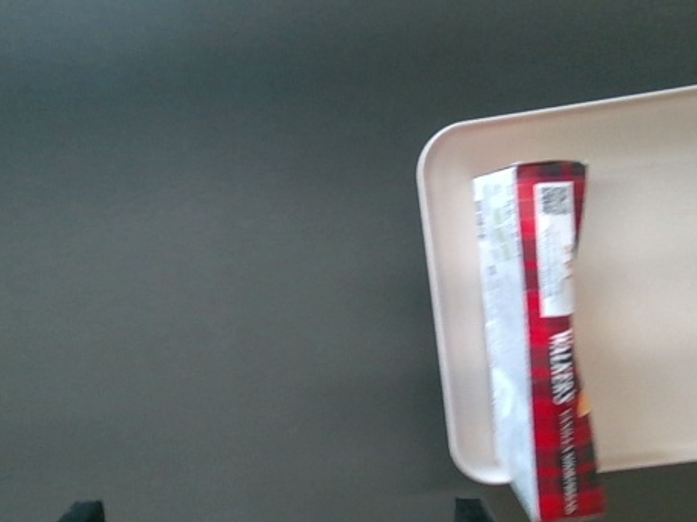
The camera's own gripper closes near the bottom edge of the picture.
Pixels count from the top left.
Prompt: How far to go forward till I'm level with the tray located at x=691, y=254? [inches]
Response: 10.5in forward.

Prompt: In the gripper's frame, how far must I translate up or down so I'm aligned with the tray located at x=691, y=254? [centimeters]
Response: Go 5.0cm up.

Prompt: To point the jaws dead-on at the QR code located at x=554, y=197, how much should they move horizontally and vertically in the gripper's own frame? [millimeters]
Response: You'd move 143mm to the right and 87mm up.

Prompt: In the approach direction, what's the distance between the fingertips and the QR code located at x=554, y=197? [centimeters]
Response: Around 17.9cm forward.

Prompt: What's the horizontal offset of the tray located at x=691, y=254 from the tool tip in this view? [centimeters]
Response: It comes to 27.8cm to the right.

